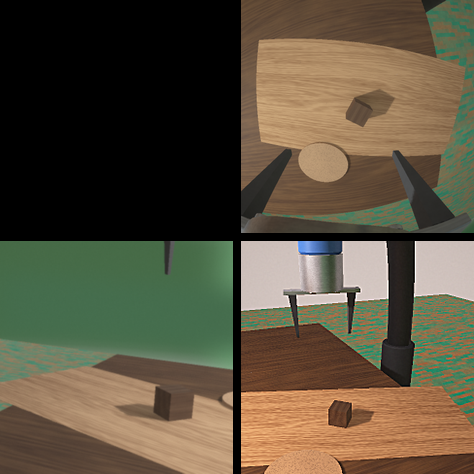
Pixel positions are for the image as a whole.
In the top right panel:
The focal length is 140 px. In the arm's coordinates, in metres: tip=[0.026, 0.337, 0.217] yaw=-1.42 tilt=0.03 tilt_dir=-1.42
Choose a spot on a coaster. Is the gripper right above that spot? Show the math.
Coaster: pixel (323, 162)
Spot straight below the gripper: (344, 103)
Gap right in the picture ≈ -0.045 m
Gap up in the picture ≈ -0.121 m
Picture right, in the arm's axes = (cos(yaw), sin(yaw)) = (cos(-1.42), sin(-1.42)) = (0.150, -0.989)
Picture up, in the arm's axes = (-sin(yaw), cos(yaw)) = (0.989, 0.150)
Move = gap right × picture right + gap up × picture up = -0.045 × (0.150, -0.989) + (-0.121) × (0.989, 0.150) = (-0.126, 0.026) m
Target = tip + move = (0.026, 0.337) + (-0.126, 0.026) = (-0.100, 0.363) m
Distance to move = √((-0.126)² + 0.026²) = 0.129 m
Lined up (within 0.02 m)? 0.129 ≥ 0.02, so no
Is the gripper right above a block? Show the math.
Block: pixel (358, 112)
Spot straight below the gripper: (344, 103)
Gap right in the picture ≈ 0.022 m
Gap up in the picture ≈ -0.006 m
Picture right, in the arm's axes = (cos(yaw), sin(yaw)) = (cos(-1.42), sin(-1.42)) = (0.150, -0.989)
Picture up, in the arm's axes = (-sin(yaw), cos(yaw)) = (0.989, 0.150)
Move = gap right × picture right + gap up × picture up = 0.022 × (0.150, -0.989) + (-0.006) × (0.989, 0.150) = (-0.003, -0.023) m
Target = tip + move = (0.026, 0.337) + (-0.003, -0.023) = (0.023, 0.314) m
Distance to move = √((-0.003)² + (-0.023)²) = 0.023 m
Lined up (within 0.02 m)? 0.023 ≥ 0.02, so no
